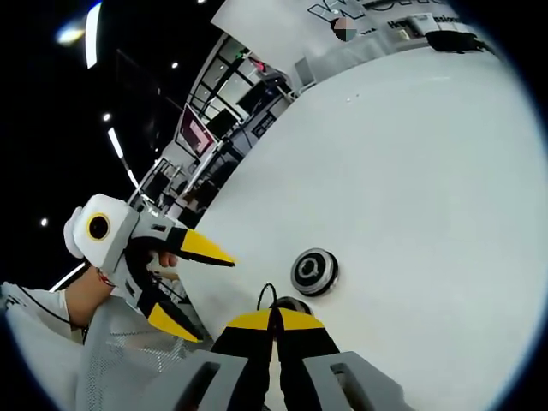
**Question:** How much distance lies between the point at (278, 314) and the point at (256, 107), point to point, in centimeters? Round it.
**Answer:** 250 centimeters

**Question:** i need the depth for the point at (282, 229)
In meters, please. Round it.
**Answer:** 0.25 meters

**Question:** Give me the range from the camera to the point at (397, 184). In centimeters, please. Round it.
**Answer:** 16 centimeters

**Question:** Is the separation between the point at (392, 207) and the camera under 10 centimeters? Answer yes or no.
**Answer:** No

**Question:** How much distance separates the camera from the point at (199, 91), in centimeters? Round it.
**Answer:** 297 centimeters

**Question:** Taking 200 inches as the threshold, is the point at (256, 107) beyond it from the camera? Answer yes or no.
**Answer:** No

